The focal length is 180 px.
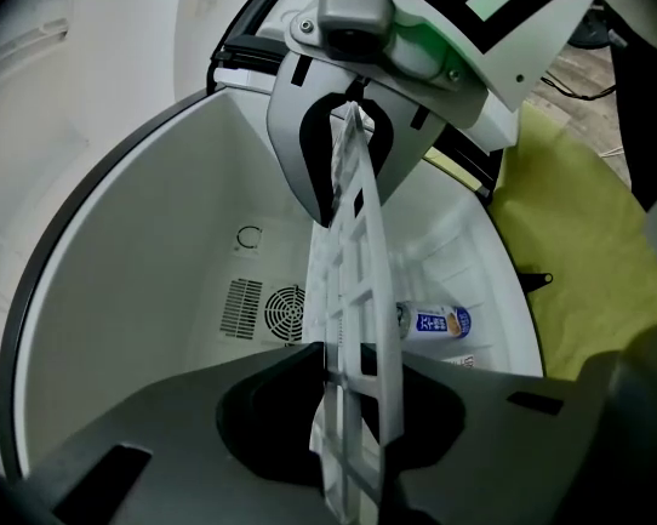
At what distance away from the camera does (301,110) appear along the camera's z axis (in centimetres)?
7.9

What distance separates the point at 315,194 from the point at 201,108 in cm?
15.3

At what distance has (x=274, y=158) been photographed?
0.757 feet

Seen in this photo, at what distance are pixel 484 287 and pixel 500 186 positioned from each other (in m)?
0.21

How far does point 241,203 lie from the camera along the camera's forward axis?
0.980 ft

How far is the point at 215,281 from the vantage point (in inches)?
10.13

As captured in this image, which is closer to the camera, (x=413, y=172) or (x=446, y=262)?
(x=413, y=172)

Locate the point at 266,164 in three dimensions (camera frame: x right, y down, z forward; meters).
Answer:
(-0.092, -0.141, 0.239)

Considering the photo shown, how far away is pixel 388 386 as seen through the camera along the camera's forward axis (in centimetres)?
5.1

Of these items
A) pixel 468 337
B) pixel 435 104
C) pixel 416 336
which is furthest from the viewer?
pixel 468 337

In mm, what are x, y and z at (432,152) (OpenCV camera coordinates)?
(159, -171, 231)

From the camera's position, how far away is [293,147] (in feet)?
0.31

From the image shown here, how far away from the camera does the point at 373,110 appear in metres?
0.08

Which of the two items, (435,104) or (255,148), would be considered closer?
(435,104)

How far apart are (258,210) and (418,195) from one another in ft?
0.93

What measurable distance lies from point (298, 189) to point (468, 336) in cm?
31.2

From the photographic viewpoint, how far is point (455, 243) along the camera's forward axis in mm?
292

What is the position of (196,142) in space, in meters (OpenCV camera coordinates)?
(-0.130, -0.115, 0.138)

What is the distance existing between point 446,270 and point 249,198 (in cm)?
37.8

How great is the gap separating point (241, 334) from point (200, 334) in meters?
0.06

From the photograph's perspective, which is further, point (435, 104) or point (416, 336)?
point (416, 336)

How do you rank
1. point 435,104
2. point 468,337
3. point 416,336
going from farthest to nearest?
point 468,337
point 416,336
point 435,104

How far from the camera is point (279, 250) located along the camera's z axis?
0.32 m
